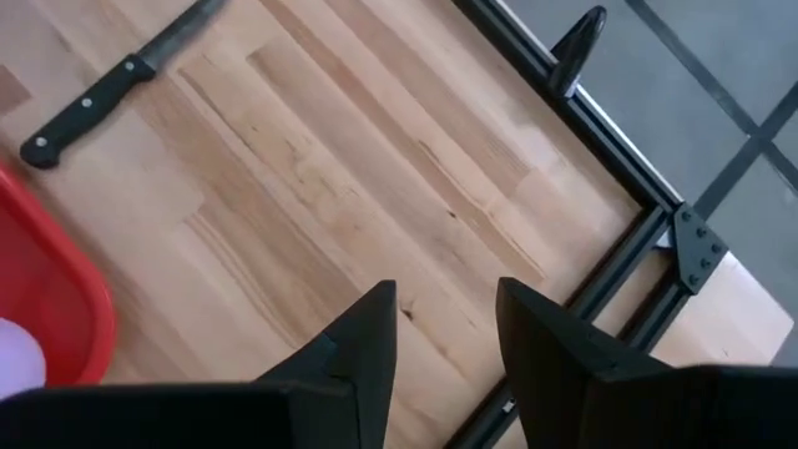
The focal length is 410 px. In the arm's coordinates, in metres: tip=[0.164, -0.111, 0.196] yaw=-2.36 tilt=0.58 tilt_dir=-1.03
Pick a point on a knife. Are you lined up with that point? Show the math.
Knife: at (81, 116)
Where the gripper would land: (377, 306)
Error right in the image ~ -0.214 m
Error up in the image ~ 0.129 m
Image right, in the arm's axes = (cos(yaw), sin(yaw)) = (cos(-2.36), sin(-2.36)) = (-0.710, -0.704)
Image up, in the arm's axes = (-sin(yaw), cos(yaw)) = (0.704, -0.710)
Move = error right * image right + error up * image up = -0.214 * (-0.710, -0.704) + 0.129 * (0.704, -0.710) = (0.243, 0.059) m
Goal = tip + move = (0.164, -0.111) + (0.243, 0.059) = (0.407, -0.052) m
Length of the move = sqrt(0.243**2 + 0.059**2) = 0.250 m
Lined up (within 0.02 m)? 0.250 >= 0.02, so no
